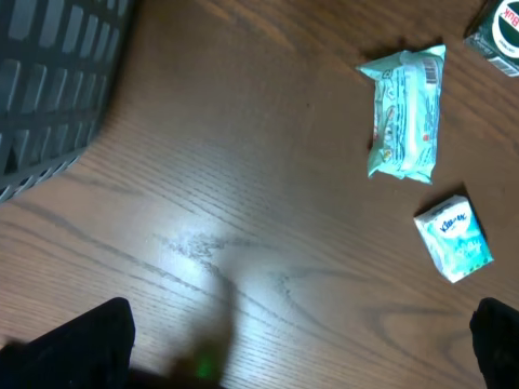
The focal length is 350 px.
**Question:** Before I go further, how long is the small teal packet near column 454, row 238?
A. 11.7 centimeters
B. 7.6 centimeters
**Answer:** B

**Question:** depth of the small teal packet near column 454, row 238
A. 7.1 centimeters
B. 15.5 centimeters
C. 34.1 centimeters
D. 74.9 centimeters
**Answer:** C

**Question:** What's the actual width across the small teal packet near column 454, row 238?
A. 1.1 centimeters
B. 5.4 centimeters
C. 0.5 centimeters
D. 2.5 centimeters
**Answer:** B

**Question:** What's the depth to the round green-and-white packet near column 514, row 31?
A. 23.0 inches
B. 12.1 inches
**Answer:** B

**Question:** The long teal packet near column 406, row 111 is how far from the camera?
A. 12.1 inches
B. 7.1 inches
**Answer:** A

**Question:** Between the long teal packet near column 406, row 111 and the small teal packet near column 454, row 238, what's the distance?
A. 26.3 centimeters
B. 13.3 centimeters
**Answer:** B

